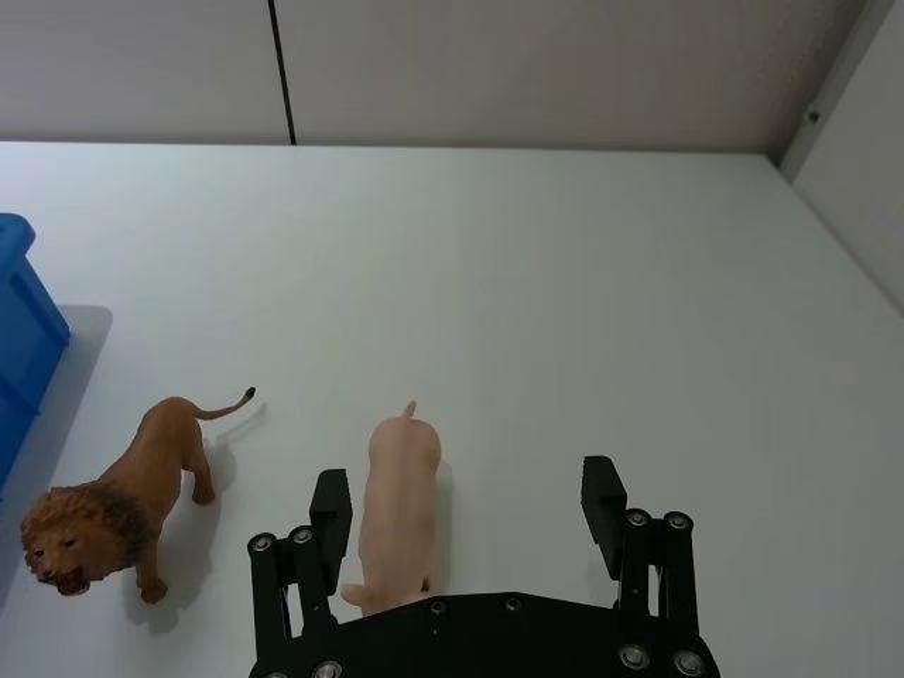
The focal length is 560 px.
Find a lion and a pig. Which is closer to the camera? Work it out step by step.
Lion: at (113, 516), depth ≈ 18.4 cm
Pig: at (397, 510), depth ≈ 20.9 cm
Compare the depths: 18.4 < 20.9
Closer: lion
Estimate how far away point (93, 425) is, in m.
0.28
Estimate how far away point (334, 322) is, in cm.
33.3
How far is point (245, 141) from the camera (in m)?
0.47
